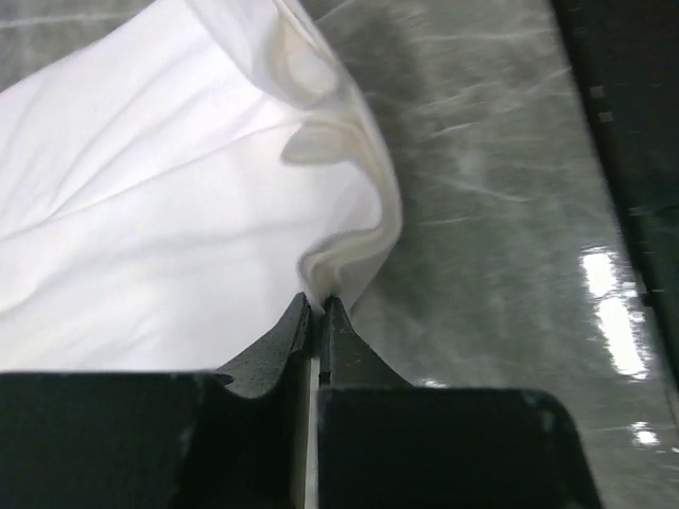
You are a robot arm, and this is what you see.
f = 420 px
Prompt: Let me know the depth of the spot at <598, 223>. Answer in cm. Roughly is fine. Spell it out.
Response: Seventeen centimetres.

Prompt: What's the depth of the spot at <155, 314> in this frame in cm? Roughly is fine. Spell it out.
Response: Twenty-six centimetres.

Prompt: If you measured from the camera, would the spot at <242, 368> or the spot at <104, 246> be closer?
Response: The spot at <242, 368>.

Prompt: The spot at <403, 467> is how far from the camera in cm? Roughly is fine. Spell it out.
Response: Three centimetres.

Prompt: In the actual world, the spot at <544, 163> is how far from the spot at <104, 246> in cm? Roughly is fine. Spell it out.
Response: Twenty-six centimetres.

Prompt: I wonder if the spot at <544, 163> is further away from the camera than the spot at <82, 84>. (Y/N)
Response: N.

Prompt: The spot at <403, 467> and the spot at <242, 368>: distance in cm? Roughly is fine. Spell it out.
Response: Six centimetres.

